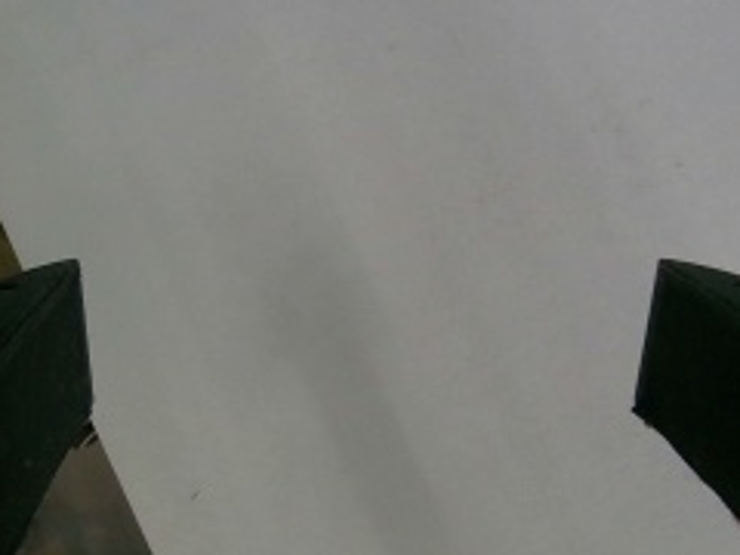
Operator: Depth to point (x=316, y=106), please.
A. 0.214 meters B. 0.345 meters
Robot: A. 0.214 meters
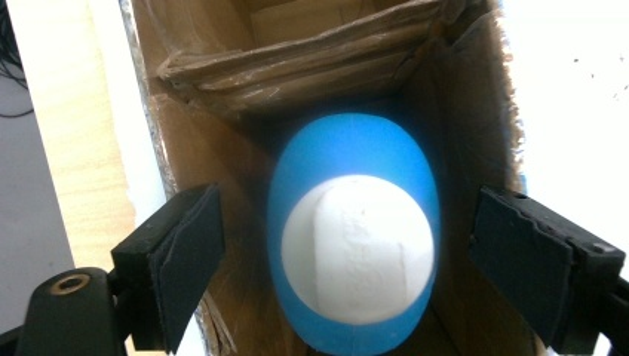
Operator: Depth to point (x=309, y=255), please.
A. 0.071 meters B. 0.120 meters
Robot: A. 0.071 meters
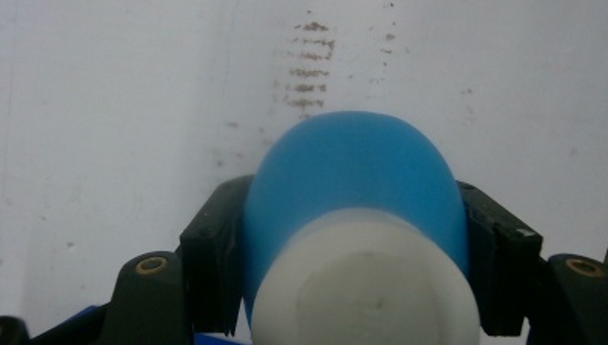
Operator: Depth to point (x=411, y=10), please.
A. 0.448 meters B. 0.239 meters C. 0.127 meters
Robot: B. 0.239 meters
